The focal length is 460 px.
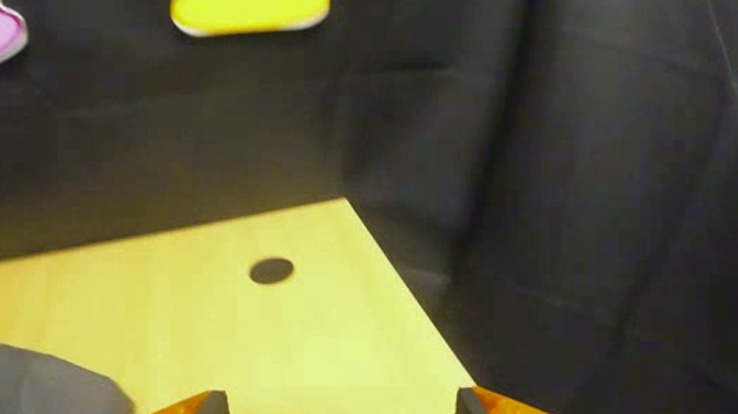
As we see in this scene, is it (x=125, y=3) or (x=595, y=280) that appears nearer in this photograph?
(x=125, y=3)

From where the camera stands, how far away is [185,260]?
500 mm

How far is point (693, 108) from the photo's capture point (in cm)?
33.5

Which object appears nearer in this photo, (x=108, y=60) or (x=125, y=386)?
(x=125, y=386)

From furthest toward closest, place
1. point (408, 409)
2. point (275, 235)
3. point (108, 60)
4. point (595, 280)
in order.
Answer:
point (275, 235) > point (595, 280) > point (108, 60) > point (408, 409)

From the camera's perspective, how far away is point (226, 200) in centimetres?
54.9

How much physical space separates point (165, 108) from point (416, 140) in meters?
0.309

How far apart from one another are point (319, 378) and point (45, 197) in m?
0.401

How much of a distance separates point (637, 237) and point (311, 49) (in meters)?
0.414

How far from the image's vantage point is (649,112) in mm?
371

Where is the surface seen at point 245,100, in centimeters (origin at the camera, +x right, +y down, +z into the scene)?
(-13.2, -13.3, 46.2)

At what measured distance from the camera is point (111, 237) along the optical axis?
1.709 ft

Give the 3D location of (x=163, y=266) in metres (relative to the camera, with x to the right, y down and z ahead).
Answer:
(-0.244, 0.081, 0.490)

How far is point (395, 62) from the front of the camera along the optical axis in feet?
1.622

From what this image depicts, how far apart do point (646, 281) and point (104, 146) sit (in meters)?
0.620

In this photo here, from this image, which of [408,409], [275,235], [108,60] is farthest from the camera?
[275,235]

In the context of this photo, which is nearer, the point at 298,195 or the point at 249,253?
the point at 249,253

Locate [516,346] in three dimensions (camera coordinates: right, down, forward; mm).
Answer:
(208, 219, 577)

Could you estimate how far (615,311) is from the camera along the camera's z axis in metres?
0.456

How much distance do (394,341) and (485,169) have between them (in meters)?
0.288

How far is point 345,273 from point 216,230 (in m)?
0.192

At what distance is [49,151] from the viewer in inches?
15.90

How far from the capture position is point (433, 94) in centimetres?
53.1
